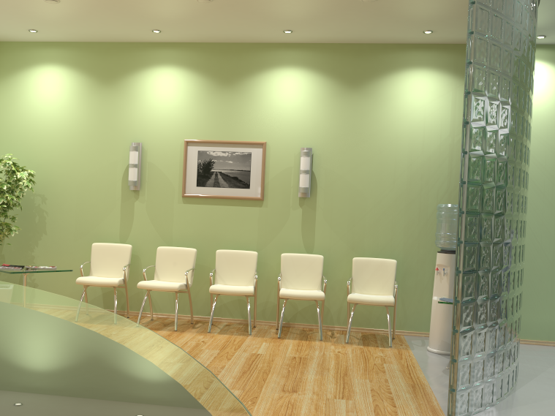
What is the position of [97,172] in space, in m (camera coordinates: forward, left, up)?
(7.92, 2.23, 0.43)

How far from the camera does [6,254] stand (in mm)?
8028

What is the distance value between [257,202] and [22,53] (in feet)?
11.6

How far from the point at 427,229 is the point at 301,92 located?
2160 millimetres

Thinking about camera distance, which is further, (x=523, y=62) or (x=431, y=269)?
(x=431, y=269)

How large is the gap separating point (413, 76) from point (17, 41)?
4.88 m

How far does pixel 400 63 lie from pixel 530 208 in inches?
86.2

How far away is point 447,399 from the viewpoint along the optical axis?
4.92m

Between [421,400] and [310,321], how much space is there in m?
2.88

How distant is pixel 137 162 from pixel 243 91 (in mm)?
1538

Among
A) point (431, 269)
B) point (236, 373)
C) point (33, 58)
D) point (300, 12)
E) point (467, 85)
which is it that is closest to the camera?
point (467, 85)

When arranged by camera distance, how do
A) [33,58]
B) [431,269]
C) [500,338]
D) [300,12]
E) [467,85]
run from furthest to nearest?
[33,58]
[431,269]
[300,12]
[500,338]
[467,85]

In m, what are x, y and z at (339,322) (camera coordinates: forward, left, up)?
(7.62, -0.72, -1.34)

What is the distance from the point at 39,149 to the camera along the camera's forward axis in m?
8.00

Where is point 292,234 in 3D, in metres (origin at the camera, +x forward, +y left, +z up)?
(7.68, -0.17, -0.31)

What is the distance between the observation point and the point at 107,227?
7903 mm

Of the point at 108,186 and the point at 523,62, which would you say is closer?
the point at 523,62

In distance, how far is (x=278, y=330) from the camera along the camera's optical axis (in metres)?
6.97

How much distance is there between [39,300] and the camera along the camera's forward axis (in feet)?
4.26

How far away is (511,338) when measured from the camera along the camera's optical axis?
5.15m

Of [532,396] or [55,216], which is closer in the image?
[532,396]

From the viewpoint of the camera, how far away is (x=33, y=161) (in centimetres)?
801

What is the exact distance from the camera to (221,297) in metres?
7.75
